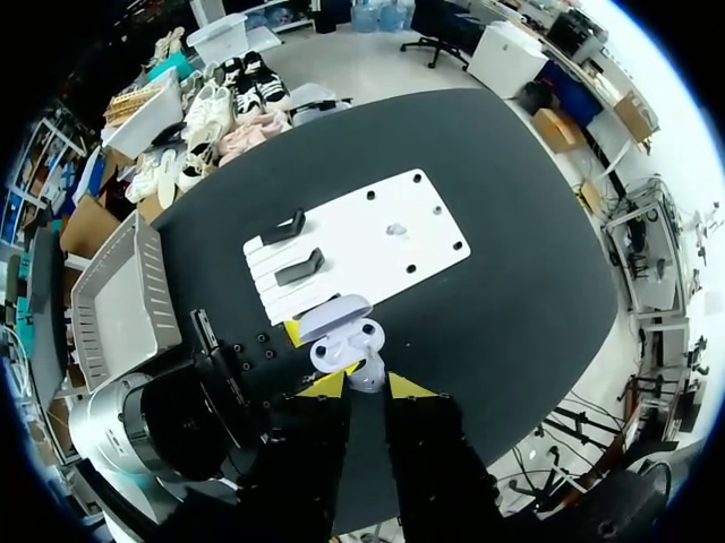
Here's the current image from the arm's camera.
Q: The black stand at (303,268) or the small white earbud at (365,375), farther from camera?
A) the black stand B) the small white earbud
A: A
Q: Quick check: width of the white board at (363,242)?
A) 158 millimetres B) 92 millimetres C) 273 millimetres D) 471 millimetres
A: A
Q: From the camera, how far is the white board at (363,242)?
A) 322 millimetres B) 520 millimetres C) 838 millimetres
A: A
